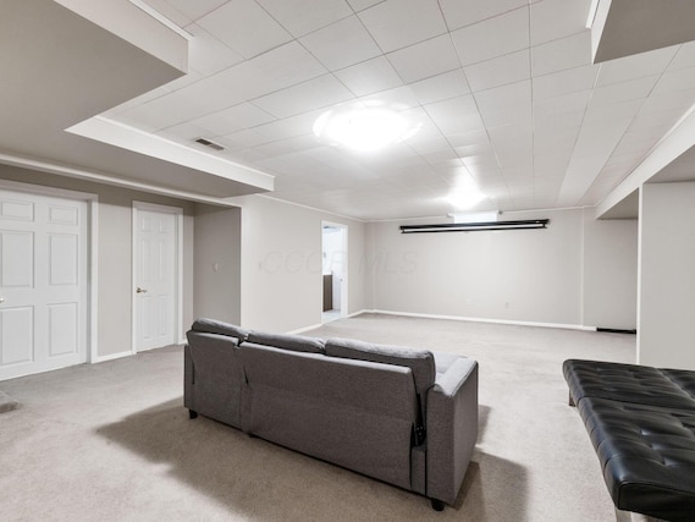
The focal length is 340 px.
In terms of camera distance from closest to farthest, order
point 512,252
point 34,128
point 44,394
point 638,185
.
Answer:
point 34,128
point 44,394
point 638,185
point 512,252

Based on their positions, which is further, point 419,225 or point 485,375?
point 419,225

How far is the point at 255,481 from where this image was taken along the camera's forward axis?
6.31ft

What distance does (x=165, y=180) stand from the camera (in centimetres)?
366

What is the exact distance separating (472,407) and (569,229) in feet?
19.1

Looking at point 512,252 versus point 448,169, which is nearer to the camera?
point 448,169

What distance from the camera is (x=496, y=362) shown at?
14.2ft

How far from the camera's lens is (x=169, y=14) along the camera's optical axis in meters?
1.46

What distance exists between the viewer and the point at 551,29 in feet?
5.19

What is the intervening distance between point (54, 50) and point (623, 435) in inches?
117

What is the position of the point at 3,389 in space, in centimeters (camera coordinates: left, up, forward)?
(331, -123, 321)

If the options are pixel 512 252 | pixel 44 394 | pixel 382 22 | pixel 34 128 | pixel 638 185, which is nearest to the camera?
pixel 382 22

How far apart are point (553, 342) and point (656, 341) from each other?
1915 mm

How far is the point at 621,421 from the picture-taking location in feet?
5.51

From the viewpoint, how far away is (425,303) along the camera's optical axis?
788cm

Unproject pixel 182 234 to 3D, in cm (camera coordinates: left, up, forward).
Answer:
(253, 41, 517)

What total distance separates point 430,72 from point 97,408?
11.7ft

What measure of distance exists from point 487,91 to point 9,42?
7.86ft

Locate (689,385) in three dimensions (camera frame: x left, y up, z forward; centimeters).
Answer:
(-215, -78, 221)

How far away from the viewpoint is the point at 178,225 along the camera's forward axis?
16.9 feet

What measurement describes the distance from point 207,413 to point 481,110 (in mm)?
3014

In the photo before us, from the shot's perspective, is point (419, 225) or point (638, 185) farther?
point (419, 225)

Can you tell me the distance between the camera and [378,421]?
1.85 metres
